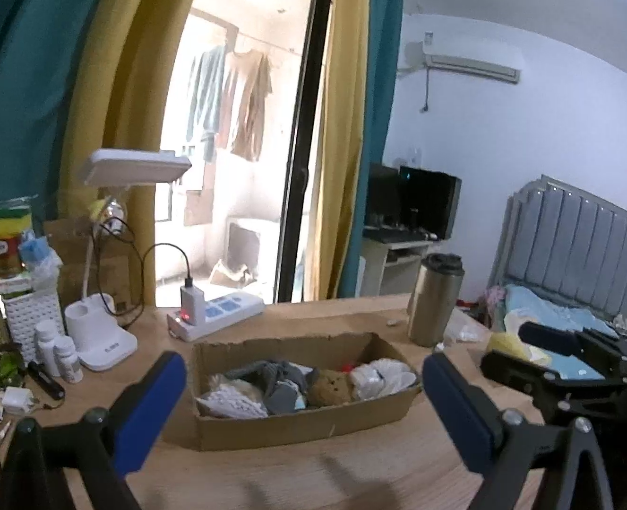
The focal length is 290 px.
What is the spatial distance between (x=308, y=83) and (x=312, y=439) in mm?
1384

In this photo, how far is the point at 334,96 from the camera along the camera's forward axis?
1009mm

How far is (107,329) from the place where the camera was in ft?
1.17

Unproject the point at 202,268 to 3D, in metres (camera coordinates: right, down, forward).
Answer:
(-1.054, 0.124, 2.617)

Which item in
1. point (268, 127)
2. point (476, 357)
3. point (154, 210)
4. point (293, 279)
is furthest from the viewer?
point (268, 127)

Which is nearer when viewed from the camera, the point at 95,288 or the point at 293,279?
the point at 95,288

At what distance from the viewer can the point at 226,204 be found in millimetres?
2575

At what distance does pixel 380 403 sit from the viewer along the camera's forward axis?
283 mm

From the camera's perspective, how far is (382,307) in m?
0.67

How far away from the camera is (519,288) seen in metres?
1.54

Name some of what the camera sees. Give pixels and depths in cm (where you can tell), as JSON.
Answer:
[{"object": "grey padded headboard", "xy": [573, 233]}, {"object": "air conditioner", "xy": [469, 61], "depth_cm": 166.2}]

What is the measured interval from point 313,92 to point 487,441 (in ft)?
4.72

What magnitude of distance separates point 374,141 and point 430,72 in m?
1.03

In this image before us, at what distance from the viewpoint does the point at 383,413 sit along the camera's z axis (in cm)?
29.8

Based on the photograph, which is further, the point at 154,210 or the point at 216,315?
the point at 154,210

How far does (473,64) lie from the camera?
1652 millimetres

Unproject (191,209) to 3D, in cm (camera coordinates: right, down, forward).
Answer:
(-107.8, -41.7, 239.0)

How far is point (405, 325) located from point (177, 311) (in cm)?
46.1
